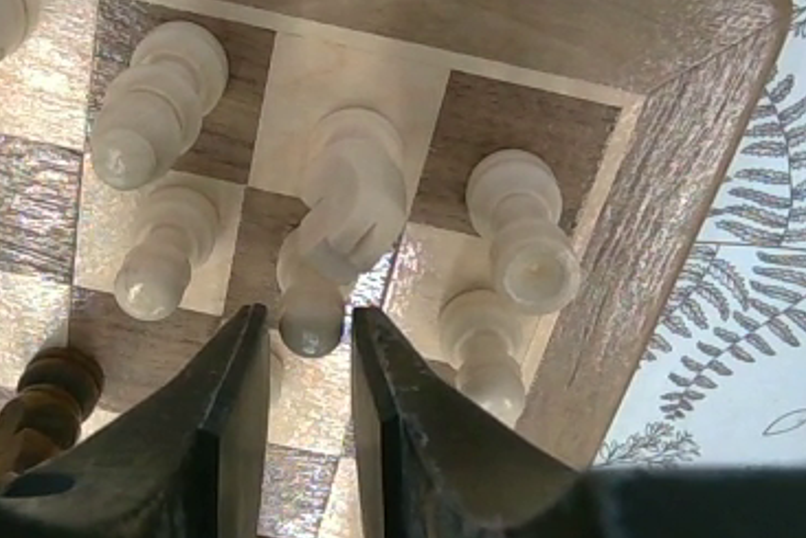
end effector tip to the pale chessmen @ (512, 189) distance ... 1.7 inches.
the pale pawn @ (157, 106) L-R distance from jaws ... Left by 0.8 inches.
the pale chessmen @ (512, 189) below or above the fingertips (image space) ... Above.
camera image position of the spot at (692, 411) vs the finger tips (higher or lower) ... Lower.
